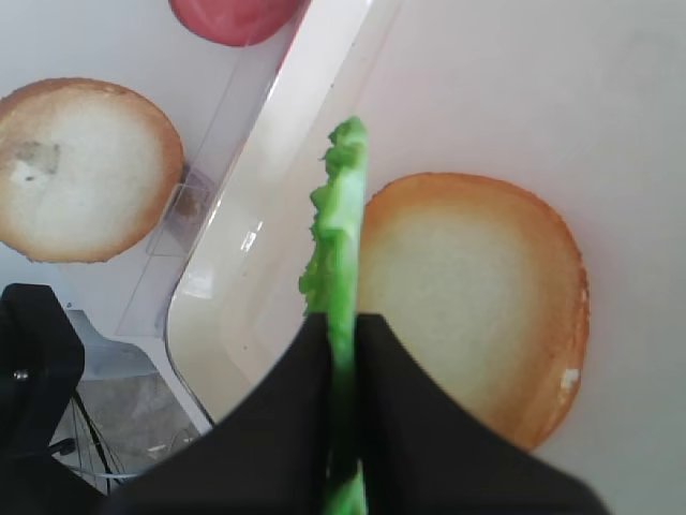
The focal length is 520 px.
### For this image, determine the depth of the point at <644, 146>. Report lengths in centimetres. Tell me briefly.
The depth of the point at <644, 146> is 15.9 centimetres.

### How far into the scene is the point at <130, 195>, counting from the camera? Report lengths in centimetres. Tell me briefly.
From the viewpoint of this photo, the point at <130, 195> is 27.0 centimetres away.

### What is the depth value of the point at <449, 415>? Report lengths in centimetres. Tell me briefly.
Along the camera's viewing axis, the point at <449, 415> is 7.7 centimetres out.

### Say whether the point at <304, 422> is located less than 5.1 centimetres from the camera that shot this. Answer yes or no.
No.

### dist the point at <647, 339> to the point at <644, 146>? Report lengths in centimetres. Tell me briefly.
As the crow flies, the point at <647, 339> to the point at <644, 146> is 5.7 centimetres.

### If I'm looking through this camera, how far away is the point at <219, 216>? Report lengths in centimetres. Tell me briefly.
Measured from the camera, the point at <219, 216> is 24.2 centimetres away.

